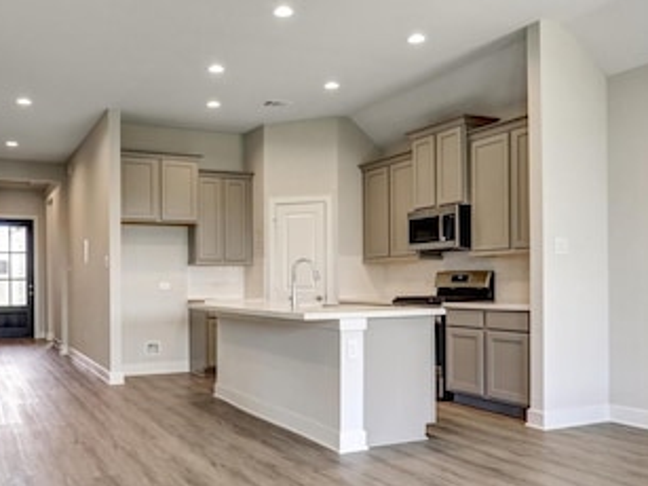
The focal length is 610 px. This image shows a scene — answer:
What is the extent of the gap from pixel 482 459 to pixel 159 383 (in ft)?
12.0

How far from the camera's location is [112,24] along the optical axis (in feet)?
13.9

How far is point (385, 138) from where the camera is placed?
7242mm

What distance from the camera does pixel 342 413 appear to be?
3844 millimetres

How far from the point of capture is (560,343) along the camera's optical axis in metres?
4.75

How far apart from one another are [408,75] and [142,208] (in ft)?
10.3

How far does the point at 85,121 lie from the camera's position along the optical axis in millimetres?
6749

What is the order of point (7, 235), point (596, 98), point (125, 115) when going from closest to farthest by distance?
point (596, 98) < point (125, 115) < point (7, 235)

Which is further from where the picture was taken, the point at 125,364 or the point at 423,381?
the point at 125,364

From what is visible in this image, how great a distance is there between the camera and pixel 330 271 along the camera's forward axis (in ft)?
23.2

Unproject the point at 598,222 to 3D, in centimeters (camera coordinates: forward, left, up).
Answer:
(504, -205, 13)

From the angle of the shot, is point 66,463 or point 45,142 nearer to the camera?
point 66,463

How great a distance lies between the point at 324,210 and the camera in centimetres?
722

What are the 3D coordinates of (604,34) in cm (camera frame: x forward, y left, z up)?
(481, -196, 147)

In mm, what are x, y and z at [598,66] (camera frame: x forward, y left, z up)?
(5076, -2034, 1318)

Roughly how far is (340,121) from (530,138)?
2825 mm

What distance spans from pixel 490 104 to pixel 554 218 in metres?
1.56

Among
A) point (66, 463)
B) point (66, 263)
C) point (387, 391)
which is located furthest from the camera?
point (66, 263)

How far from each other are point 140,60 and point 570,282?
12.5 ft

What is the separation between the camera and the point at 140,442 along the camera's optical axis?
3.91 m

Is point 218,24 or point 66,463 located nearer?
point 66,463

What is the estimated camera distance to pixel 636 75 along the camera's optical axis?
196 inches

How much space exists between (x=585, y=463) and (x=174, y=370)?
4.66 meters
